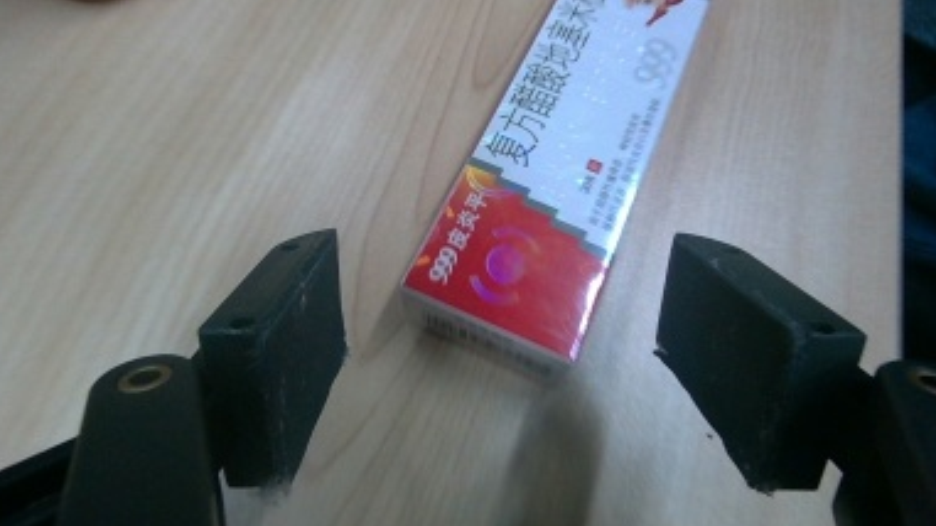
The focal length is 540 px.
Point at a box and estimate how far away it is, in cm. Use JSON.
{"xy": [507, 271], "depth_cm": 11.3}
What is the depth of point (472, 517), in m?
0.114
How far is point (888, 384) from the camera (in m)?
0.062
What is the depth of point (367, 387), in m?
0.125
